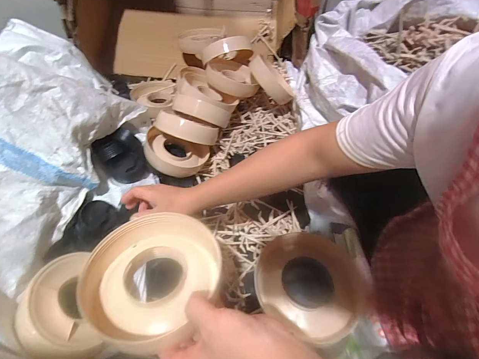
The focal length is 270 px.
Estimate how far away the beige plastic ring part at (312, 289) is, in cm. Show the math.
Edge pixels: (262, 248), (360, 319)
Physical span ~ 20.1 cm
Span in the image = sqrt((360 - 262)**2 + (319 - 248)**2) = 121 px
Depth = focal length * physical span / span in the image = 270 * 20.1 / 121 = 44.9 cm
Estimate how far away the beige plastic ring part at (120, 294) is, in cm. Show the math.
Edge pixels: (77, 284), (222, 284)
Physical span ~ 17.8 cm
Span in the image = 222 - 77 = 145 px
Depth = focal length * physical span / span in the image = 270 * 17.8 / 145 = 33.1 cm
